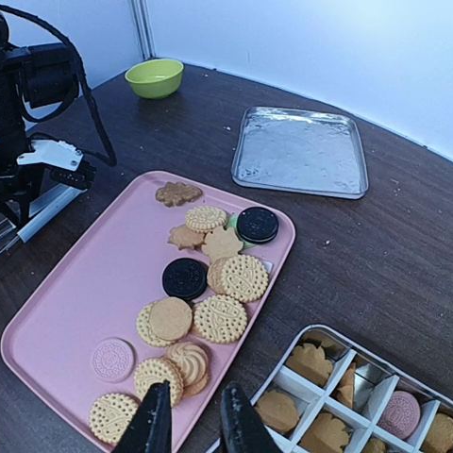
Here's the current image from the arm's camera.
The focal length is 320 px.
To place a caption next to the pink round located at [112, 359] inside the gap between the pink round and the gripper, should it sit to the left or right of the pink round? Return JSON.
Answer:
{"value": "right"}
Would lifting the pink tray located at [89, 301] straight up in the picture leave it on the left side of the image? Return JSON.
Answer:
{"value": "yes"}
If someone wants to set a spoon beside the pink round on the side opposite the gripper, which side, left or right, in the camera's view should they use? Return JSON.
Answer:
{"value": "left"}
